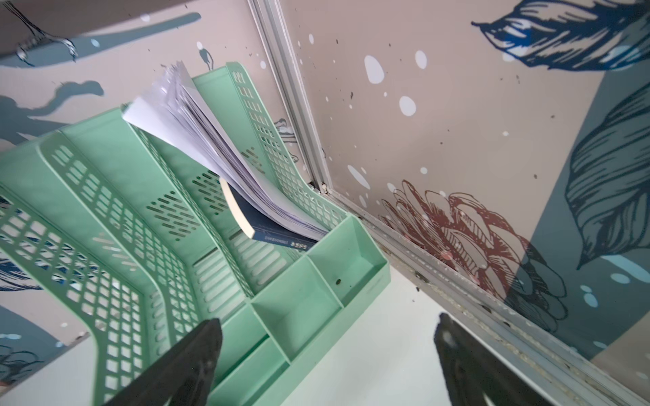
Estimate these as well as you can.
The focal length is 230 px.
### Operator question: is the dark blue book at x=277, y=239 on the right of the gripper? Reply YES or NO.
NO

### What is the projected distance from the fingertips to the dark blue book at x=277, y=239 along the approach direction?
Still 148 millimeters.

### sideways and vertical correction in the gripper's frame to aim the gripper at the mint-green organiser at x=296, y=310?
Go 40 millimeters to the left and 169 millimeters down.

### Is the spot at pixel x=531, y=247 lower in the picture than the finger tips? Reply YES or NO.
NO.

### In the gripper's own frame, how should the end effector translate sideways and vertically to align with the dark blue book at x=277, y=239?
To center the dark blue book at x=277, y=239 on the tool axis, the gripper moves 55 millimeters to the left and 62 millimeters down.

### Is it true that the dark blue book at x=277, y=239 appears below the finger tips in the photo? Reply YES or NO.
NO.

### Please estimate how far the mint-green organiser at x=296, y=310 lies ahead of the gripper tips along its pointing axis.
148 millimeters.

